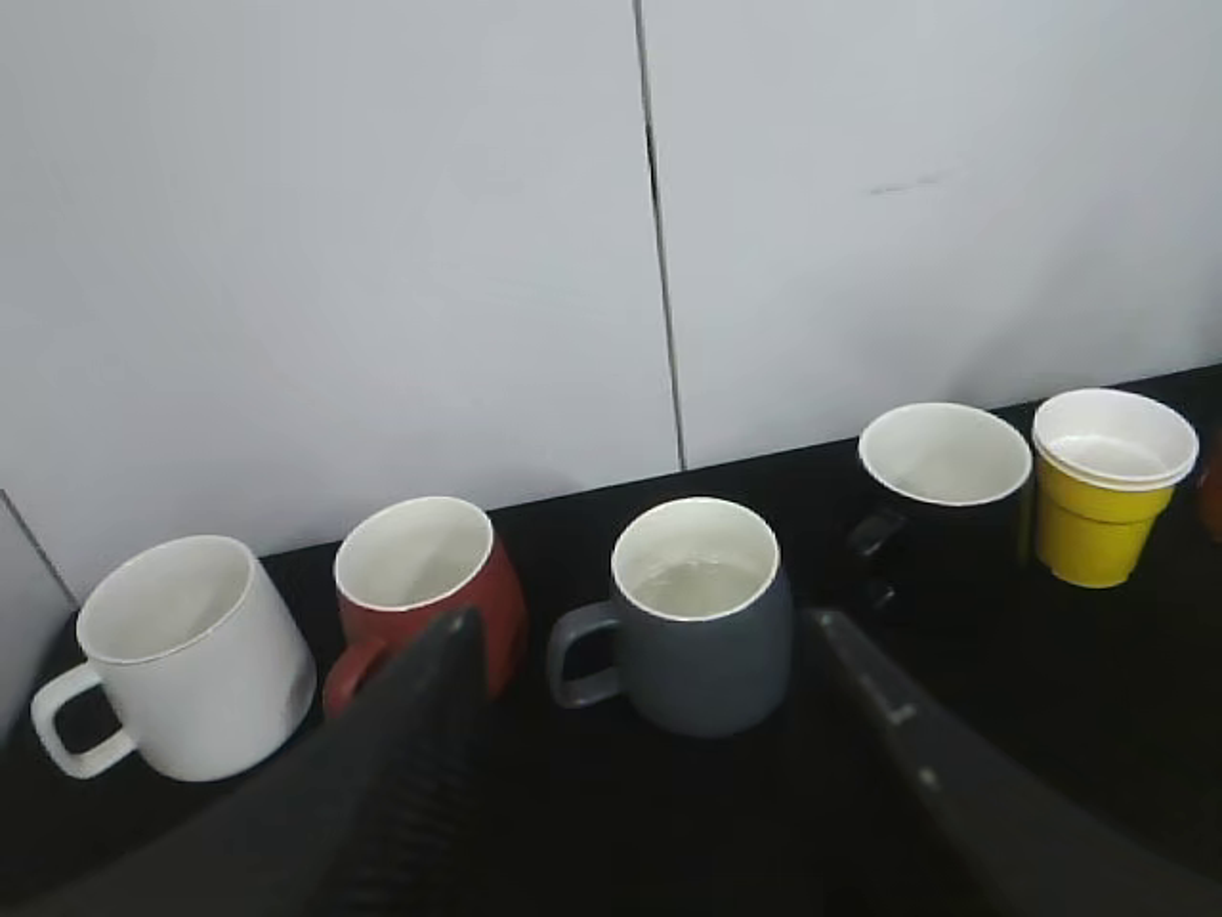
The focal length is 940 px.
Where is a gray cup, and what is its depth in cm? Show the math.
Position in the image: (722, 593)
Opposite edges: (654, 722), (705, 498)
Size in the image = √((705 - 654)² + (722 - 498)²) = 230 px
Physical size ≈ 11.0 cm
Distance from the camera = focal length · physical size / size in the image = 940 · 11.0 / 230 = 45.0 cm
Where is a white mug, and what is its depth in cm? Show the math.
Position in the image: (197, 654)
Opposite edges: (111, 575), (218, 778)
Size in the image = √((218 - 111)² + (778 - 575)²) = 229 px
Physical size ≈ 11.3 cm
Distance from the camera = focal length · physical size / size in the image = 940 · 11.3 / 229 = 46.4 cm
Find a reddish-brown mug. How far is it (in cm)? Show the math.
Position in the image: (426, 558)
Opposite edges: (340, 611), (520, 588)
Size in the image = √((520 - 340)² + (611 - 588)²) = 181 px
Physical size ≈ 8.9 cm
Distance from the camera = focal length · physical size / size in the image = 940 · 8.9 / 181 = 46.2 cm
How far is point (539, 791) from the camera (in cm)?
43.9
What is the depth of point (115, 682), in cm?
43.9
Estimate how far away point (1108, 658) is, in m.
0.46
